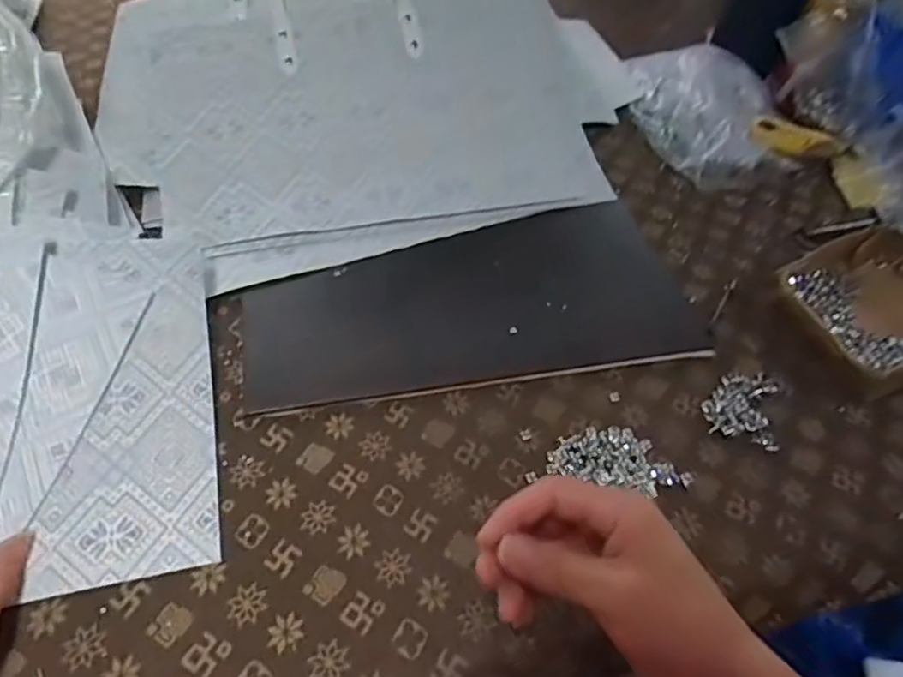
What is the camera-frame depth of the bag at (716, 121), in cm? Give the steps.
Edges: (684, 47), (733, 188)
Physical size across the line of sight ≈ 18.6 cm
Size in pixels = sqrt((733 - 684)^2 + (188 - 47)^2) = 149 px
Focal length ≈ 630 px
Distance = focal length * physical size / size in pixels = 630 * 18.6 / 149 = 78.6 cm
